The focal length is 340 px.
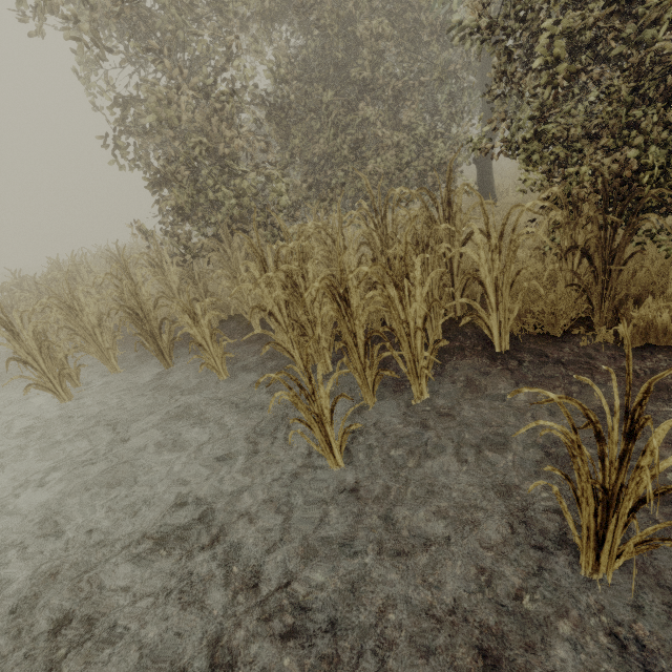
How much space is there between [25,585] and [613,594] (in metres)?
3.94

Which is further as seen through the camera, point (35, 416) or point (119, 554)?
point (35, 416)

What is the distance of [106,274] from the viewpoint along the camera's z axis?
17.3 ft

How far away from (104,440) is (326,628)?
3651mm

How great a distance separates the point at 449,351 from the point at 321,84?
645 centimetres

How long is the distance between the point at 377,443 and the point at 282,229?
2.65 meters

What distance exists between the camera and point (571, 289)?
362cm

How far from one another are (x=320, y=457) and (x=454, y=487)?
1.14 metres

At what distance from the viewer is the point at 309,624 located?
189 centimetres

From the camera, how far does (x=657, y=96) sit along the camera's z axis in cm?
316

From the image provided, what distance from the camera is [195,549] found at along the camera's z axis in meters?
2.50

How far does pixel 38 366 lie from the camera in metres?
5.12

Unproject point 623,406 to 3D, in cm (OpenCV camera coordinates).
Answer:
(226, 56, 264)

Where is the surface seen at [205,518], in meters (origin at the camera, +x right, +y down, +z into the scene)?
(-1.06, 1.48, 2.73)

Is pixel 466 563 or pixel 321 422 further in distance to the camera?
pixel 321 422

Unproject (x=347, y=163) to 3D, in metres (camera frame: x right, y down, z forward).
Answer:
(0.24, -3.77, 7.33)

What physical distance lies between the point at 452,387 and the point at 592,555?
1.78 meters

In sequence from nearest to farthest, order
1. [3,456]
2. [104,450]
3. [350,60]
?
[104,450] < [3,456] < [350,60]

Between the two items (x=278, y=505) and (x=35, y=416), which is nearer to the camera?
(x=278, y=505)

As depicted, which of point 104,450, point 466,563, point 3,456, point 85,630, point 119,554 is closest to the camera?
point 466,563

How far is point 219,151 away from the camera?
5.65 meters

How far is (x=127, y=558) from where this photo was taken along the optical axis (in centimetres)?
258

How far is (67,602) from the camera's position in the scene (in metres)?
2.38
